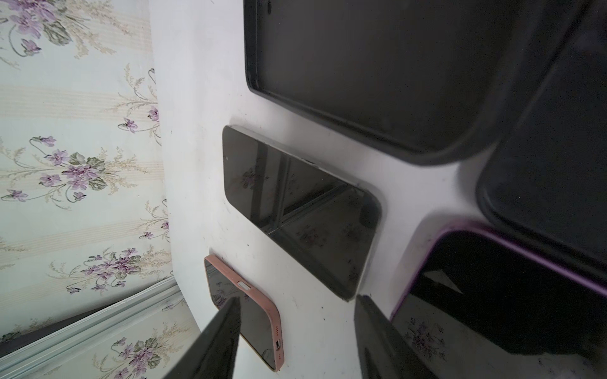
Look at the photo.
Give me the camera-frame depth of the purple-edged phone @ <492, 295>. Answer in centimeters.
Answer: The purple-edged phone @ <492, 295> sits about 7.5 cm away.
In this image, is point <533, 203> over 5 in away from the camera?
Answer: no
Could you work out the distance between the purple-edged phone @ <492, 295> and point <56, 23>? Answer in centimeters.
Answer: ~47.8 cm
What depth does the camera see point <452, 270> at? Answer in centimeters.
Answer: That's 8.2 cm.
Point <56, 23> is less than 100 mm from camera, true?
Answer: no
